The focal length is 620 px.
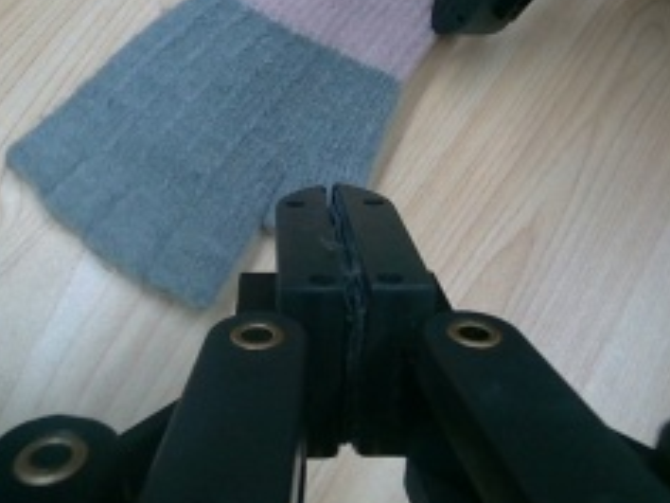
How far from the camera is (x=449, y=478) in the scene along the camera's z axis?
74 millimetres

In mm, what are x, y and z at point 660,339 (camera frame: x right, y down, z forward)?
(106, 29, 210)

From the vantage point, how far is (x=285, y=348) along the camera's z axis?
0.248ft

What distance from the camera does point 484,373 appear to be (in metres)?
0.07

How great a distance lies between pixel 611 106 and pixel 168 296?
0.18m

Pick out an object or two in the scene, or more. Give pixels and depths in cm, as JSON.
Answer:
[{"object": "sock", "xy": [234, 123], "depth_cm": 21.0}]

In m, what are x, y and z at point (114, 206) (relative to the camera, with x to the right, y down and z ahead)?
(-0.073, -0.015, 0.199)

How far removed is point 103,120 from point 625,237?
18.6 centimetres

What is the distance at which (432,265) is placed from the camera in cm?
21.1

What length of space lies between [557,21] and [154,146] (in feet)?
0.54

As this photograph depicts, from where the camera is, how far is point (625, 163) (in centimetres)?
23.0

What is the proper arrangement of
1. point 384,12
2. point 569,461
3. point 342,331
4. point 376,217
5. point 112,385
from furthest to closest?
point 384,12, point 112,385, point 376,217, point 342,331, point 569,461

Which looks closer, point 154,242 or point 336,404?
point 336,404

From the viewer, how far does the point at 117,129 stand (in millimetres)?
209

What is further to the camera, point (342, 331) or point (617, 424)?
point (617, 424)

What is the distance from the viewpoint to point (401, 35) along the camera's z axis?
0.23 meters

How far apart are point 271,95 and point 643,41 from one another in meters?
0.15

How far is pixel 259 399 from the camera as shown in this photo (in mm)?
66
